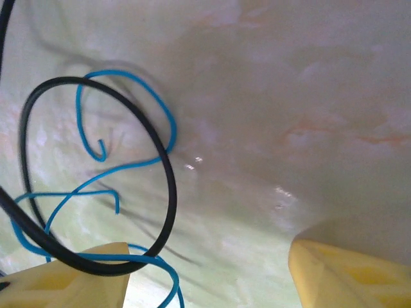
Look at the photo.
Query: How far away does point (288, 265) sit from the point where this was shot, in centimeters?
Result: 9.6 cm
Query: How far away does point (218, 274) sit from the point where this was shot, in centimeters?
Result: 11.5 cm
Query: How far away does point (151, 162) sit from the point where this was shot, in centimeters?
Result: 11.0 cm
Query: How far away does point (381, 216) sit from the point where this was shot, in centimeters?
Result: 7.5 cm
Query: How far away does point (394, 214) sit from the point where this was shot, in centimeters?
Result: 7.3 cm
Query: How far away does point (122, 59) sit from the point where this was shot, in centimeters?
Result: 9.9 cm
